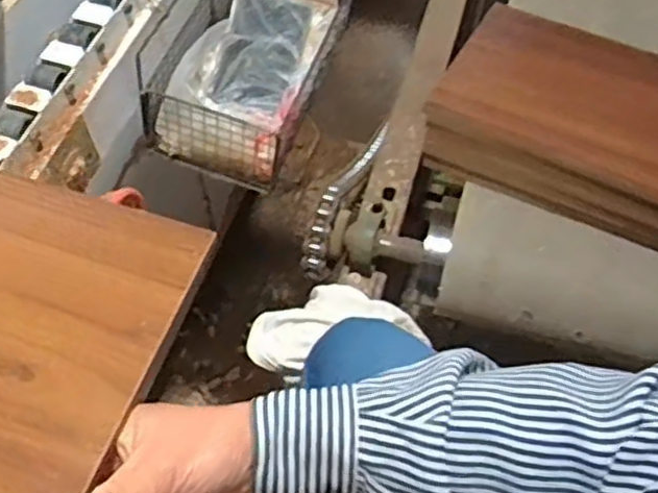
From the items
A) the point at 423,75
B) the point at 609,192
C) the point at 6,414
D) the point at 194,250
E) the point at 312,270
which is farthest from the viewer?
the point at 423,75

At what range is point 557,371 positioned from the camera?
1.401ft

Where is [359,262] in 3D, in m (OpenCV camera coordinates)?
(0.033, 0.017, 0.799)

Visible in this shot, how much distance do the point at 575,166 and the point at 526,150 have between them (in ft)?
0.158

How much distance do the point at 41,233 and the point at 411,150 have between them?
56.3 centimetres

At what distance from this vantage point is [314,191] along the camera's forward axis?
66.97 inches

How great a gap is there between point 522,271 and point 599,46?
270mm

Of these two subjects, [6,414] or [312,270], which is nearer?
[6,414]

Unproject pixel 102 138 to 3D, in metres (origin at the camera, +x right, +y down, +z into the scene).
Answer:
(-0.191, -0.091, 0.605)

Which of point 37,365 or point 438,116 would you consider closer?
point 37,365

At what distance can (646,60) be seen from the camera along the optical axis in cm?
78.5

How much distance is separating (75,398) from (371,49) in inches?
63.41

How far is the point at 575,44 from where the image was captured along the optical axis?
79.9cm

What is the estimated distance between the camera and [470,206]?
764mm

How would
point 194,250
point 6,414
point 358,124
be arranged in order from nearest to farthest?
point 6,414 → point 194,250 → point 358,124

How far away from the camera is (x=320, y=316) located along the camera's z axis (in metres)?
0.777

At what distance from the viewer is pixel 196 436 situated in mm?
392

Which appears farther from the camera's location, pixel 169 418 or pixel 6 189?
pixel 6 189

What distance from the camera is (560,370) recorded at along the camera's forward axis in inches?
16.80

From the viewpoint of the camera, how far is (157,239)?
445 millimetres

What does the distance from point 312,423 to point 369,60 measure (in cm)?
152.4

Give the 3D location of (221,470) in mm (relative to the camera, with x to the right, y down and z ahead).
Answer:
(-57, 118, 384)

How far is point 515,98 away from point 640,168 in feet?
0.461
